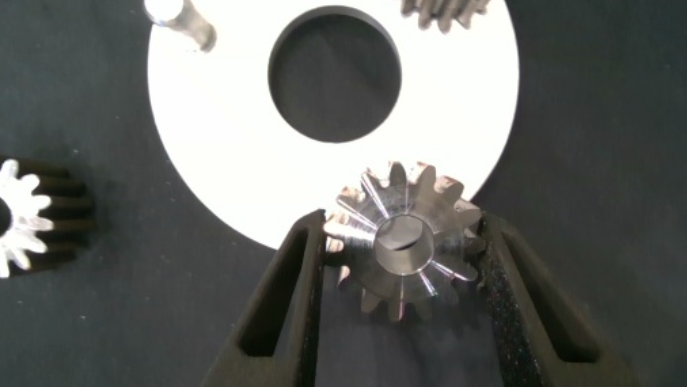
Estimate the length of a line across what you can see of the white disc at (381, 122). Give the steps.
Actual size ≈ 13.3 cm
Opposite edges: (156, 122), (511, 122)
Apparent size = 511 - 156 = 355 px
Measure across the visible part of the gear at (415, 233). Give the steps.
Actual size ≈ 3.7 cm
Opposite edges: (344, 278), (466, 202)
Apparent size = sqrt((466 - 344)^2 + (278 - 202)^2) = 144 px
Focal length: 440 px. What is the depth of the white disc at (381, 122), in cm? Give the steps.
Depth = focal length * actual size / apparent size = 440 * 13.3 / 355 = 16.5 cm
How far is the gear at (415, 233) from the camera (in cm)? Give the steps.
Depth = focal length * actual size / apparent size = 440 * 3.7 / 144 = 11.3 cm
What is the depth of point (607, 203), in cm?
18.0
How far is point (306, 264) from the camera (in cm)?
9.7
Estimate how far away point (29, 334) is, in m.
0.174
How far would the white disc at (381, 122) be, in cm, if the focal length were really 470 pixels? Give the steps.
Depth = focal length * actual size / apparent size = 470 * 13.3 / 355 = 17.6 cm
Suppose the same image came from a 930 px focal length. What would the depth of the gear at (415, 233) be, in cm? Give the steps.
Depth = focal length * actual size / apparent size = 930 * 3.7 / 144 = 23.9 cm
